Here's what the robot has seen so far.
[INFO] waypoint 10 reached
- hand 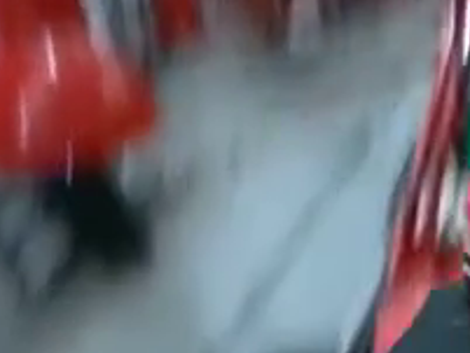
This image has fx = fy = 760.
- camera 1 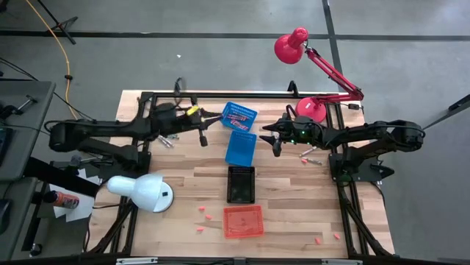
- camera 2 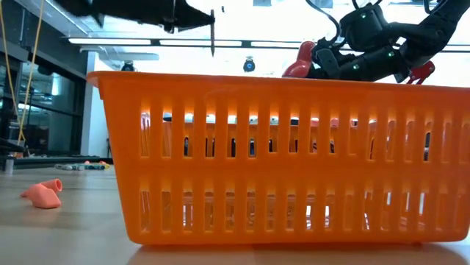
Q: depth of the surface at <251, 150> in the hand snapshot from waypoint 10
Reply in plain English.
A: 450cm from the camera.
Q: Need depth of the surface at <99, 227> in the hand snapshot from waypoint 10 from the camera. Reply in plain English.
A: Estimated at 364cm.
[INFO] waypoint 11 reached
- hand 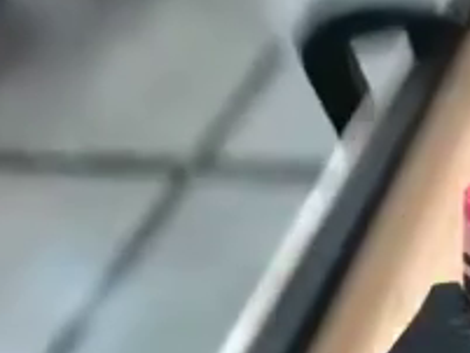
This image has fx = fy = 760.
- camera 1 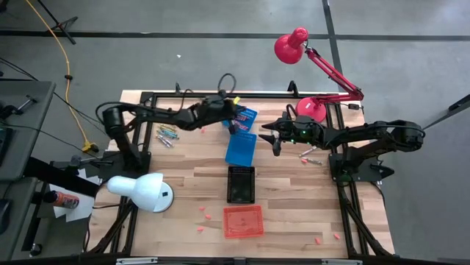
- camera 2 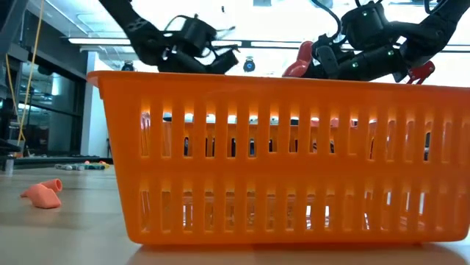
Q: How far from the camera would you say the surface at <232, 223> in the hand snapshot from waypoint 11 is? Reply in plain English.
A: Maybe 188cm.
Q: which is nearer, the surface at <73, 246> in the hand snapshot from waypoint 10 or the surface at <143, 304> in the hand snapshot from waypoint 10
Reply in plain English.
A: It's the surface at <143, 304> in the hand snapshot from waypoint 10.
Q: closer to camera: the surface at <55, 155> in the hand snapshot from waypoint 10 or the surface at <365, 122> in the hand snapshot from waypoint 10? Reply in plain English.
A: the surface at <55, 155> in the hand snapshot from waypoint 10
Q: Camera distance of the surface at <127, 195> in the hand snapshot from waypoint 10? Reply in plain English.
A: Maybe 362cm.
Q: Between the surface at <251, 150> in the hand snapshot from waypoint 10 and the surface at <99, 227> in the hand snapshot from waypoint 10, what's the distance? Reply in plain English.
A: Looks like 117cm.
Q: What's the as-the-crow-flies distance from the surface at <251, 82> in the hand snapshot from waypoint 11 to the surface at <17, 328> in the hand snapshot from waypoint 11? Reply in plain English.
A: Around 93cm.
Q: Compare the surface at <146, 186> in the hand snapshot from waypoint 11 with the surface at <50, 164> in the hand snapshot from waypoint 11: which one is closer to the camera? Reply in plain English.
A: I'd say the surface at <146, 186> in the hand snapshot from waypoint 11.
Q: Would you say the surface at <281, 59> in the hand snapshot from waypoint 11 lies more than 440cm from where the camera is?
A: no
